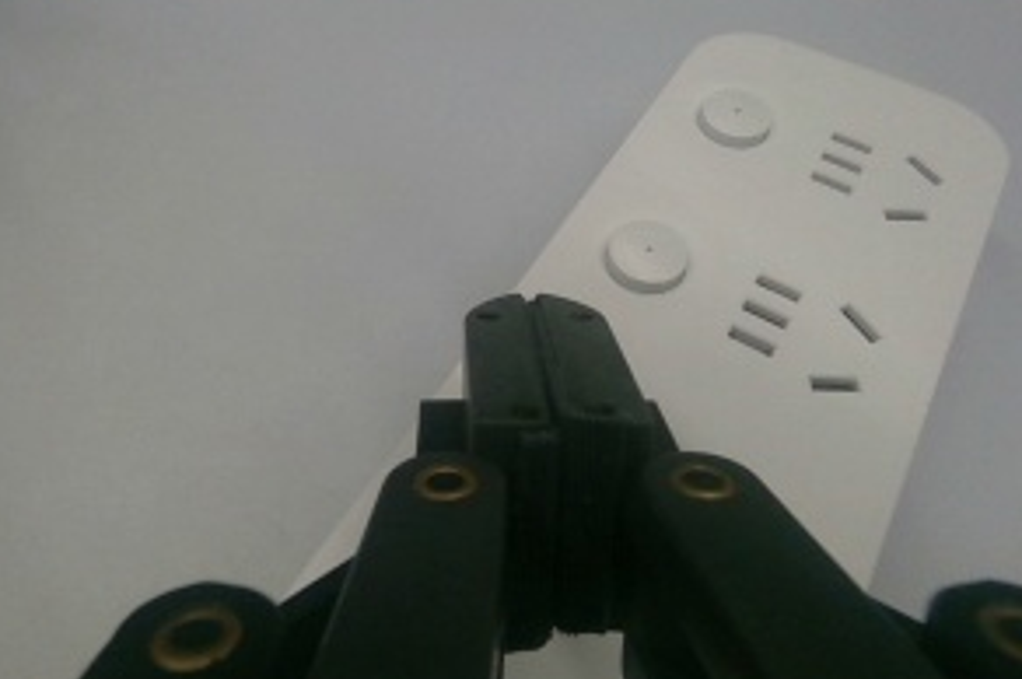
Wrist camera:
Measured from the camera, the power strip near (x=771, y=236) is 6 inches away.
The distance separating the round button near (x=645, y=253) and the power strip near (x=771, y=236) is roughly 1 inch.
